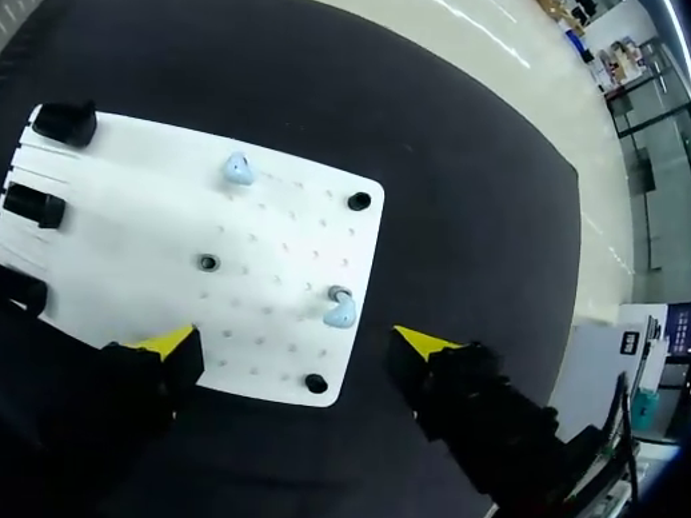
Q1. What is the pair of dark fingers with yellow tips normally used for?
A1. Gripping and picking up objects

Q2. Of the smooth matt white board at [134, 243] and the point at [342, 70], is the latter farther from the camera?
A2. yes

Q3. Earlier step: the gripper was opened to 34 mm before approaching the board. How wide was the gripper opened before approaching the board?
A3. 34 mm

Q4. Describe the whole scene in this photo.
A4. A white board with rounded corners and rows of small marks lies on a dark surface, with black parts along its left side and a few small black, metallic and pale blue pieces on it. Two dark gripper fingers with yellow tips reach in from the bottom. A shiny pale floor, a glass partition and some cluttered items are visible at the right.

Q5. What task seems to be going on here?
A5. A gripper seems to be about to handle small parts on a board.

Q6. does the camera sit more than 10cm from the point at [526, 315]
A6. yes

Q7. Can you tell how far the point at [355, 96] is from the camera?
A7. 19.7cm

